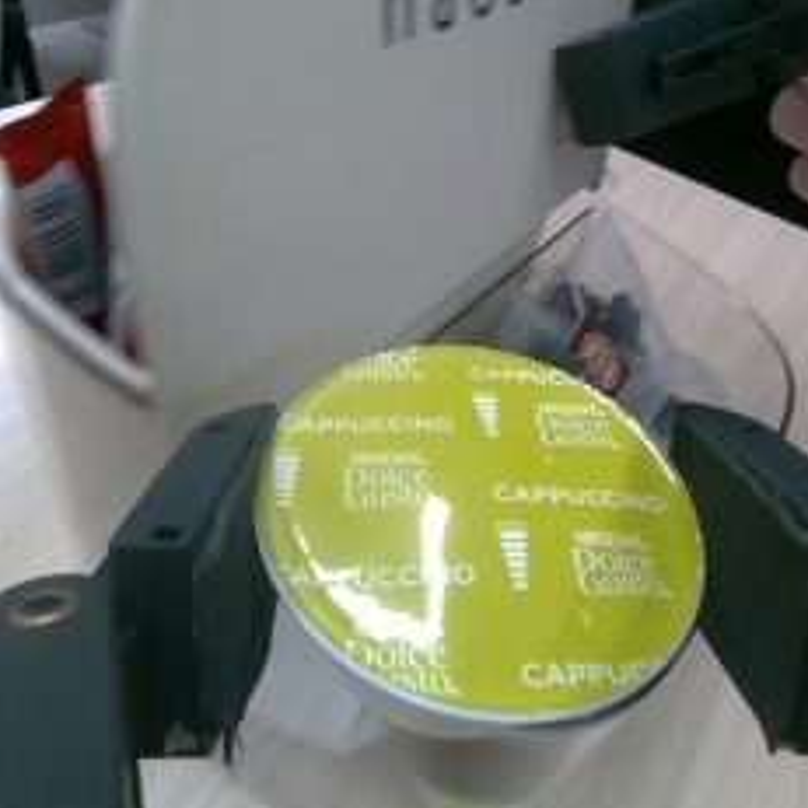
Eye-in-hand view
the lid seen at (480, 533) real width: 4.8 cm.
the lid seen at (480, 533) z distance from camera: 7.7 cm.
